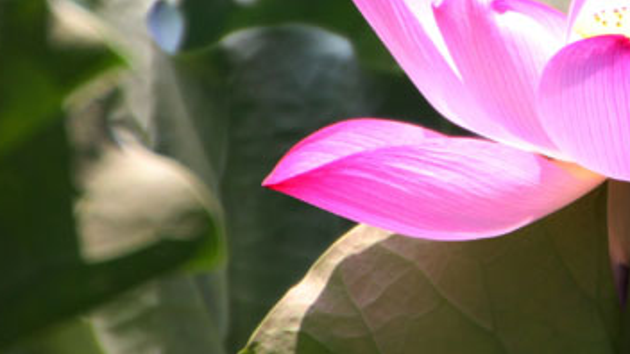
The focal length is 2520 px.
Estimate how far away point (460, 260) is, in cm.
70.0
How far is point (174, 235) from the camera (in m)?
0.60
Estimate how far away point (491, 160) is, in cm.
65.2
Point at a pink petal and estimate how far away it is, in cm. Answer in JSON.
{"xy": [426, 177], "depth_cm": 64.8}
